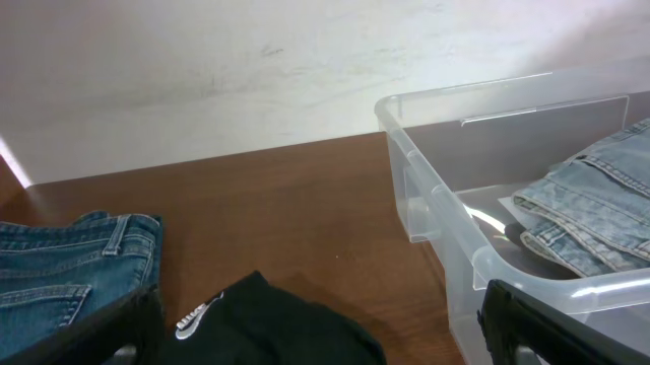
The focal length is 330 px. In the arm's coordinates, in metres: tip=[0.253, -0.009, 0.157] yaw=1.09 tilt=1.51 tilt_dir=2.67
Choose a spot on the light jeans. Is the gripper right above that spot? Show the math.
Light jeans: pixel (595, 212)
Going straight down, the gripper lands: below the picture
Offset right in the picture: about 0.228 m
Offset up in the picture: about 0.174 m
Picture right, in the arm's axes = (cos(yaw), sin(yaw)) = (cos(1.09), sin(1.09)) = (0.462, 0.887)
Picture up, in the arm's axes = (-sin(yaw), cos(yaw)) = (-0.887, 0.462)
Move = offset right * picture right + offset up * picture up = 0.228 * (0.462, 0.887) + 0.174 * (-0.887, 0.462) = (-0.049, 0.283) m
Target = tip + move = (0.253, -0.009) + (-0.049, 0.283) = (0.204, 0.274) m
Length of the move = sqrt((-0.049)^2 + 0.283^2) = 0.287 m
Lined up (within 0.02 m)? 0.287 >= 0.02, so no
